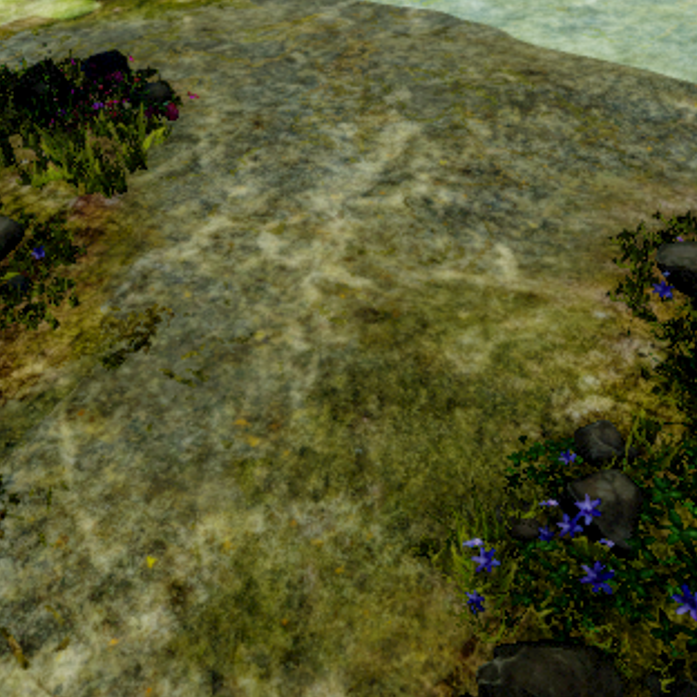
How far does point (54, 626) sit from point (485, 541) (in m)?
1.94

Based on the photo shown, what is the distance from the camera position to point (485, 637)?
3.19 m

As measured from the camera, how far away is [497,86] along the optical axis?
7181 mm

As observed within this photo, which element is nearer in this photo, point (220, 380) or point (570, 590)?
point (570, 590)

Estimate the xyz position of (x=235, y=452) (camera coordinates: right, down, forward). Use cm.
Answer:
(-62, 53, 394)

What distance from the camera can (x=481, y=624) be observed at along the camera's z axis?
3138 mm

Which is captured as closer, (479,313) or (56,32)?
(479,313)

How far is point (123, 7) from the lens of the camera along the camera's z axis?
9.45m

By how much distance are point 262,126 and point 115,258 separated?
2290 millimetres

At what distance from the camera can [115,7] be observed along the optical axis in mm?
9463

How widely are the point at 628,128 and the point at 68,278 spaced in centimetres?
516

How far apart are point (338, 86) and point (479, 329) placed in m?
3.89

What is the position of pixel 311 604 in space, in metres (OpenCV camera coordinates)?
(-0.18, 1.09, 3.37)

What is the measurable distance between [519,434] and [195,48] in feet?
21.4

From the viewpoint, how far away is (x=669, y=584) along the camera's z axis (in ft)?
10.8

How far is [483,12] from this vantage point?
28.8ft

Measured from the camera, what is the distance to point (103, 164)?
610cm

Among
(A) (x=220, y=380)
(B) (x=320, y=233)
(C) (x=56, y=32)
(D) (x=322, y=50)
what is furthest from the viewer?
(C) (x=56, y=32)

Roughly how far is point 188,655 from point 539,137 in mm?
5270

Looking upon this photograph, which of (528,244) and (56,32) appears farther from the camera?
(56,32)

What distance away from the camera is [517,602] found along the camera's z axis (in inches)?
131

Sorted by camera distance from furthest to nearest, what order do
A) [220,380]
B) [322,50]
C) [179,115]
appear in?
[322,50] → [179,115] → [220,380]

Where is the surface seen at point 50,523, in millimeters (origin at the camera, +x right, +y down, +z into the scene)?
(-1499, 846, 3632)
